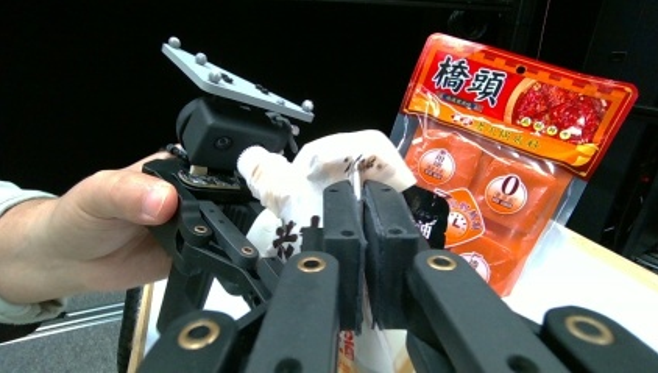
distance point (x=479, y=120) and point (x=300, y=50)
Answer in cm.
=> Around 92.0 cm.
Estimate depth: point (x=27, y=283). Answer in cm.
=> Close to 20.6 cm.
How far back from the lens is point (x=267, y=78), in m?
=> Maybe 1.124 m.
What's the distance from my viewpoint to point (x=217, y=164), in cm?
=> Close to 19.1 cm.
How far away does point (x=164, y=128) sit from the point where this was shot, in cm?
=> 106.7 cm from the camera.
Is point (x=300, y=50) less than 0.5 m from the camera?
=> Nope
